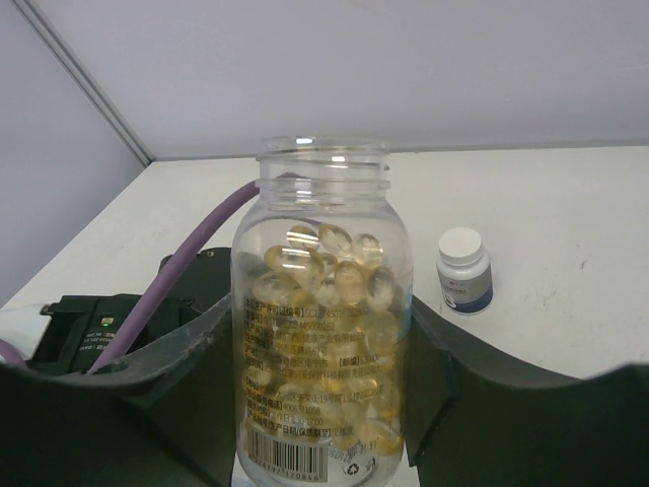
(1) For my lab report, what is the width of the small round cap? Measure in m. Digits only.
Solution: 0.037
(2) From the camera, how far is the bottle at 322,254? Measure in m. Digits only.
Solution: 0.091
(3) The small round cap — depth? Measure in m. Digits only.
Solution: 0.363
